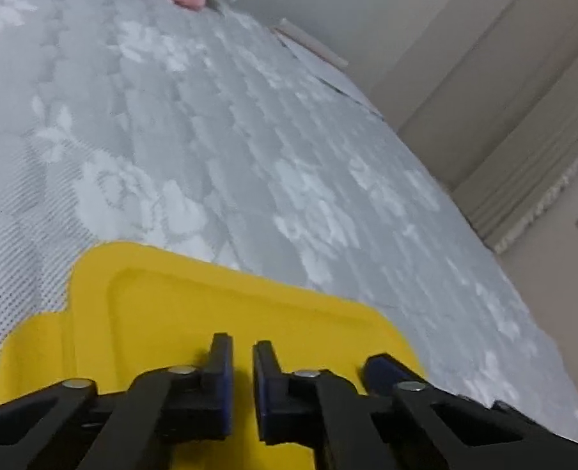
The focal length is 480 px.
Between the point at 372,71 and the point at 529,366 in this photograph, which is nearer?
the point at 529,366

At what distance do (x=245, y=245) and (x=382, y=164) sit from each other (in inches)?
21.74

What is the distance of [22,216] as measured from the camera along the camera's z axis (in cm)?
21.9

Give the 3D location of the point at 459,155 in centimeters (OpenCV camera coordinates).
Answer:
(68.3, -31.2, 180.7)

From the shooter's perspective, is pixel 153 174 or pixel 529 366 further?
pixel 529 366

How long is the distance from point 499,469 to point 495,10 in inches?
66.41

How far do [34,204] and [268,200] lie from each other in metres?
0.23

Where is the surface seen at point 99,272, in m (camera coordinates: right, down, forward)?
(-0.059, 0.012, 0.142)

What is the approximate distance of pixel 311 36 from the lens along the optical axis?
131.7 cm

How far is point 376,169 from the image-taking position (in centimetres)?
77.4

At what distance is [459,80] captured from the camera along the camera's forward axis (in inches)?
61.27

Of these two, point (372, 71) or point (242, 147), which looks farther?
point (372, 71)

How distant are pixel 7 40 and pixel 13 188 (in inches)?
7.34

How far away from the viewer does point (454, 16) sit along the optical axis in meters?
1.37

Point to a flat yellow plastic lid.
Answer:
(234, 301)

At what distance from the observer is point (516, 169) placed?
67.96 inches

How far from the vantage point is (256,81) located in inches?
27.21

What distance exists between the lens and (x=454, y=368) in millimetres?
438
